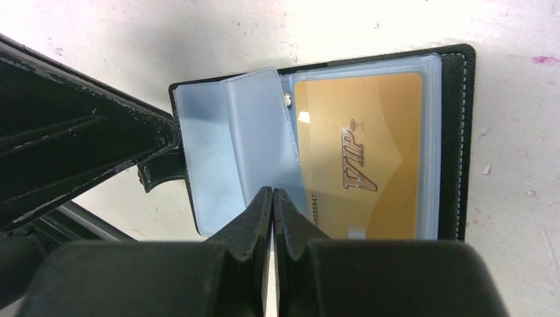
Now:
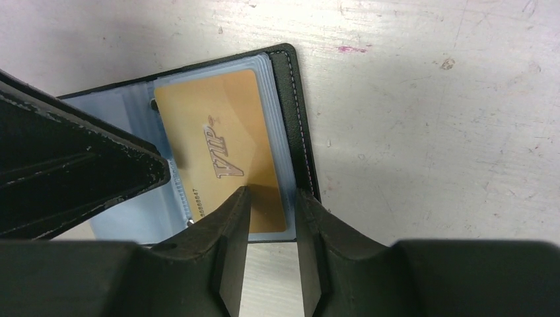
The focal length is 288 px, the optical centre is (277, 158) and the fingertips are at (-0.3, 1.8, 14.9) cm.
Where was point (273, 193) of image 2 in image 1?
[407, 215]
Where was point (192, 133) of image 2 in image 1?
[327, 135]
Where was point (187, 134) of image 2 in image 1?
[320, 136]
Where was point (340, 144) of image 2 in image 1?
[503, 174]
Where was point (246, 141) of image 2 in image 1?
[390, 153]
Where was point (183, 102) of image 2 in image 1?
[324, 100]
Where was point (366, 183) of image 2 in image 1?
[529, 225]
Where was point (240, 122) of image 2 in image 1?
[388, 131]
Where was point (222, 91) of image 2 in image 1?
[376, 94]
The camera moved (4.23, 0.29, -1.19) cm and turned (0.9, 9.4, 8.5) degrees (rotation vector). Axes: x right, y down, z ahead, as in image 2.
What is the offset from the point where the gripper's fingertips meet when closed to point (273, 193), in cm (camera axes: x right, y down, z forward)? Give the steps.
Same point in image 1: (407, 215)
Lens distortion: small
With the camera's turn undone = (407, 215) rotated by (-0.9, -9.4, -8.5) degrees = (361, 201)
Parallax in x = 361 − 273 = 88 px
Pixels from centre = 361 − 277 = 84 px
Depth = (focal length × move right − pixels from centre × move ahead) ÷ parallax = (288 × 4.23 − 84 × (-1.19)) ÷ 88 = (1218.24 − (-99.96)) ÷ 88 = 1318.2 ÷ 88 = 15.0 cm
Right of the camera = (x − centre x) × depth ÷ focal length = (273 − 277) × 15.0 ÷ 288 = -0.2 cm
Down from the camera = (y − centre y) × depth ÷ focal length = (193 − 158) × 15.0 ÷ 288 = 1.8 cm
Offset = (right, down, depth) − fingertips = (-0.2, 1.8, 15.0) − (-0.3, 1.8, 14.9) = (0.1, 0.0, 0.1) cm
Would closing now pinch that exact spot? yes
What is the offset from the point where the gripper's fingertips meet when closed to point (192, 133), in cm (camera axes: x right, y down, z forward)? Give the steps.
Same point in image 1: (327, 135)
Lens distortion: small
With the camera's turn undone = (327, 135) rotated by (-0.9, -9.4, -8.5) degrees = (276, 136)
Parallax in x = 276 − 192 = 84 px
Pixels from centre = 276 − 277 = -1 px
Depth = (focal length × move right − pixels from centre × move ahead) ÷ parallax = (288 × 4.23 − (-1) × (-1.19)) ÷ 84 = (1218.24 − 1.19) ÷ 84 = 1217.05 ÷ 84 = 14.5 cm
Right of the camera = (x − centre x) × depth ÷ focal length = (192 − 277) × 14.5 ÷ 288 = -4.3 cm
Down from the camera = (y − centre y) × depth ÷ focal length = (133 − 158) × 14.5 ÷ 288 = -1.3 cm
Offset = (right, down, depth) − fingertips = (-4.3, -1.3, 14.5) − (-0.3, 1.8, 14.9) = (-4.0, -3.1, -0.4) cm
Would closing now pinch that exact spot? no
